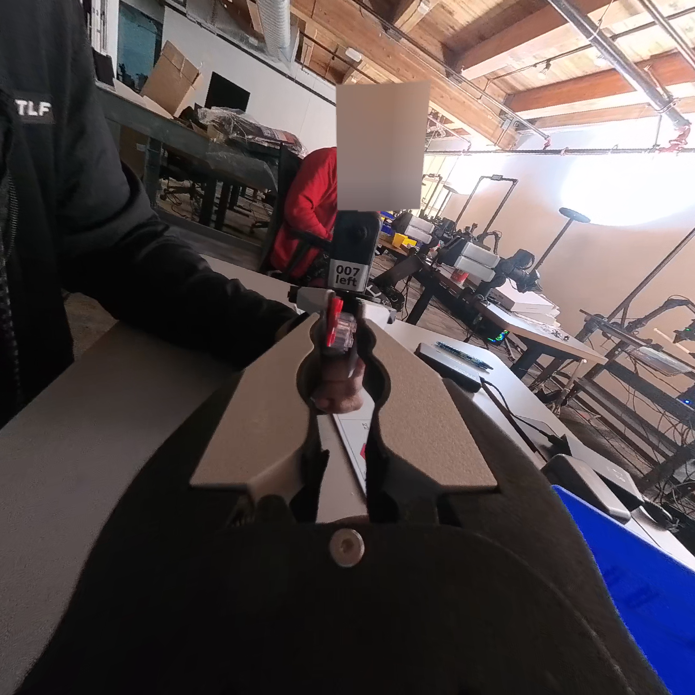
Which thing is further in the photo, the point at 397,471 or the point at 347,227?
the point at 347,227

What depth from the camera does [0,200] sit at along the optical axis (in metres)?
0.210

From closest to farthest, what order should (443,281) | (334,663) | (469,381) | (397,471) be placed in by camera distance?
(334,663), (397,471), (469,381), (443,281)

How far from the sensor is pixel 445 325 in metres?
4.020

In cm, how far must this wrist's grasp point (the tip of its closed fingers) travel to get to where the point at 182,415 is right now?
19.3

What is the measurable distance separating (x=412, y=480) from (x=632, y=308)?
4452 mm

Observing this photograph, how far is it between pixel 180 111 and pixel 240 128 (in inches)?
43.42

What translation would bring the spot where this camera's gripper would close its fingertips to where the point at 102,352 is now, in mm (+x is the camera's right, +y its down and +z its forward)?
(-233, 19, 126)

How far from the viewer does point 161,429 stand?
238 mm

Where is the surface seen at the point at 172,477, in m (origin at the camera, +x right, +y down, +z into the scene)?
(-0.039, 0.029, 0.064)

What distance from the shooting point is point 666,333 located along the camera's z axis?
107.44 inches

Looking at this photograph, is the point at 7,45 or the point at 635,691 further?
the point at 7,45

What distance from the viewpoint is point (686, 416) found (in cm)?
211.3

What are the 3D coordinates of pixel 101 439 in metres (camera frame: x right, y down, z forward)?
(-0.181, 0.068, 0.215)

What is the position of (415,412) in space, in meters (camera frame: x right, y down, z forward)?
(0.019, 0.019, 0.083)

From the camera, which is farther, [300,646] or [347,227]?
[347,227]

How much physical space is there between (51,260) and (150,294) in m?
0.079

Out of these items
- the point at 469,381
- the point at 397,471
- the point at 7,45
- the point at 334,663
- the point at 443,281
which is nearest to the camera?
the point at 334,663

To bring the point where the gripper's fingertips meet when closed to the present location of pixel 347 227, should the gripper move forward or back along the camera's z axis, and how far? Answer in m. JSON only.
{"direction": "forward", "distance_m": 0.128}

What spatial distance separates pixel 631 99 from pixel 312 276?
477.8cm

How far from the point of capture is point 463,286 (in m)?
1.580

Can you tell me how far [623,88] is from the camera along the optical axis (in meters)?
3.353

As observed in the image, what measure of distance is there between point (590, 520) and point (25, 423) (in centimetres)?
40.6

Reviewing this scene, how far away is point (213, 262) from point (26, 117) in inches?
12.98

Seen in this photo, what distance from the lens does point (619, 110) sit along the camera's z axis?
12.188ft

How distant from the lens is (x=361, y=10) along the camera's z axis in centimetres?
428.2

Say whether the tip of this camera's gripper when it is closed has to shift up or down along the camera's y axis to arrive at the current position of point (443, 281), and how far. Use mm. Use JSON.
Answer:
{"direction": "up", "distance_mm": 345}
